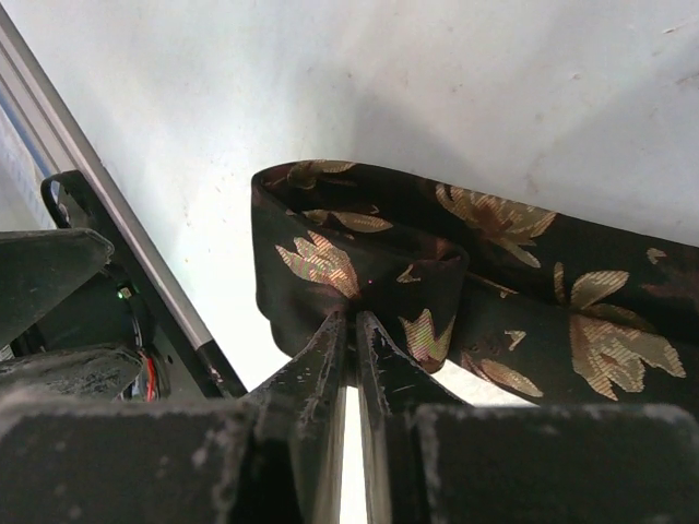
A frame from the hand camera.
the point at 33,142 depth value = 36.0 centimetres
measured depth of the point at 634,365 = 11.5 centimetres
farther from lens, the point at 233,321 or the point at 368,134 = The point at 233,321
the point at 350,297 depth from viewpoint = 13.7 centimetres
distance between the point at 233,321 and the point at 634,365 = 19.6 centimetres
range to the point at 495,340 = 13.8 centimetres
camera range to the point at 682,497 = 3.0 centimetres
